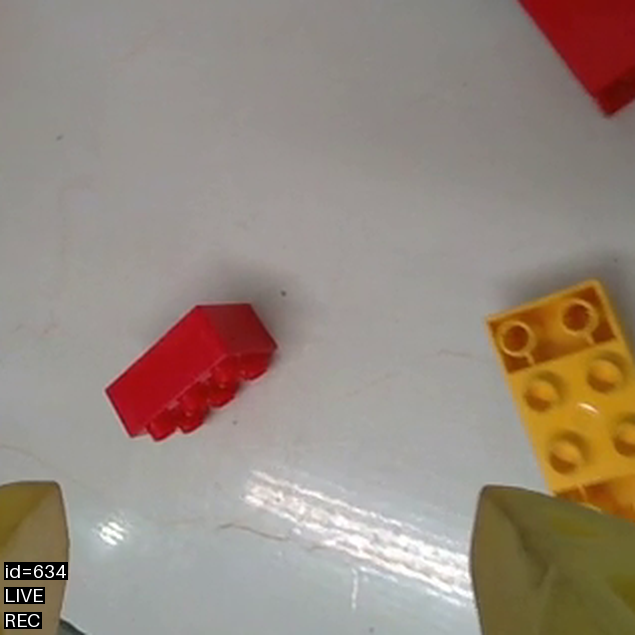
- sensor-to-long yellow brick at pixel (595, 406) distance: 7.8 in.
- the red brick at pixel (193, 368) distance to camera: 9.7 in.
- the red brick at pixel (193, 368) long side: 2.2 in.
